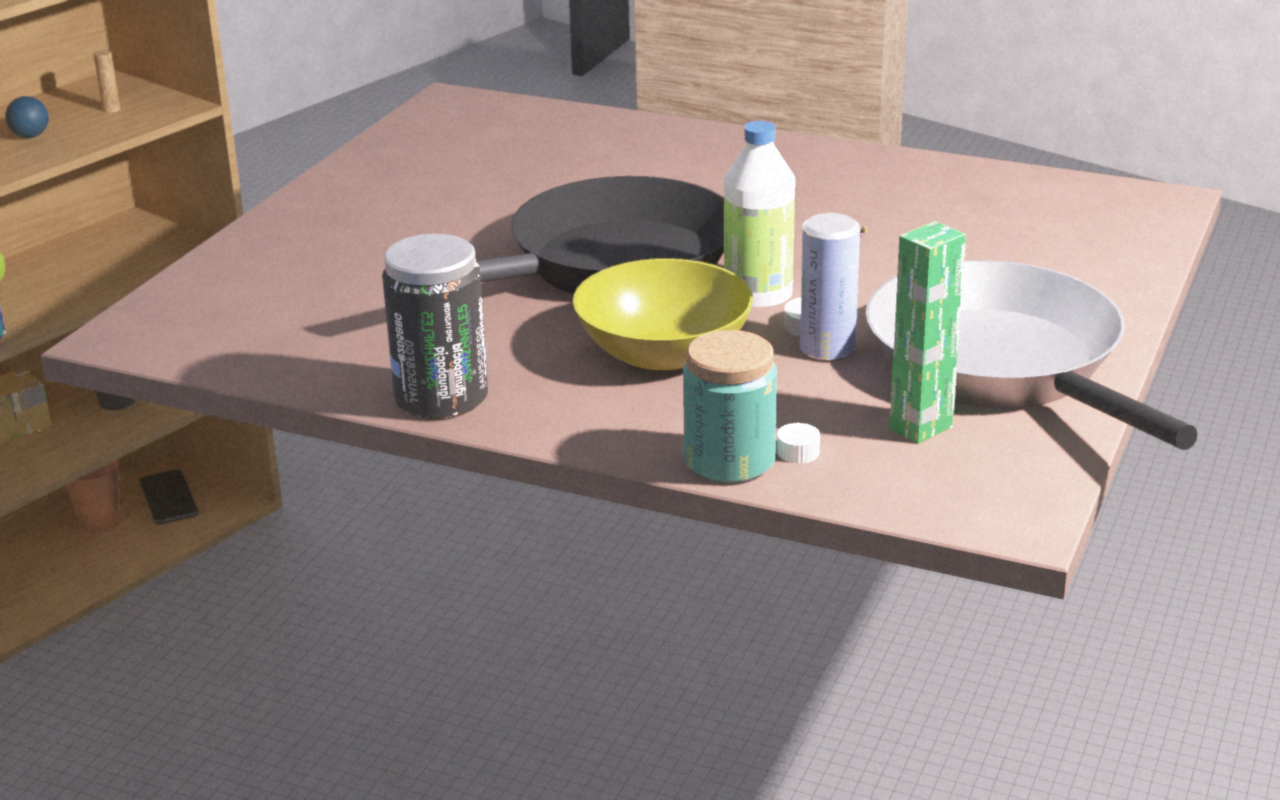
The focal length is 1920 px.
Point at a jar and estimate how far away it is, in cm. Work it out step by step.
Position in the image: (729, 406)
Endpoints: (730, 330), (730, 482)
Size in pixels = 482 - 330 = 152 px
Actual size ≈ 12.9 cm
Depth = focal length * actual size / size in pixels = 1920 * 12.9 / 152 = 162.9 cm
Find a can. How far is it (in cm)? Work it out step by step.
Position in the image: (829, 286)
Endpoints: (827, 360), (831, 213)
Size in pixels = sqrt((831 - 827)^2 + (360 - 213)^2) = 147 px
Actual size ≈ 14.0 cm
Depth = focal length * actual size / size in pixels = 1920 * 14.0 / 147 = 182.9 cm
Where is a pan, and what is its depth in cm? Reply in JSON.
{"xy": [1034, 341], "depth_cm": 185.0}
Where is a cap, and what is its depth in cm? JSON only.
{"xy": [798, 443], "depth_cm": 166.6}
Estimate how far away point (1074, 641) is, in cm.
270.6
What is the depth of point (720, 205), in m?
2.058
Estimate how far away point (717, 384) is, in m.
1.600
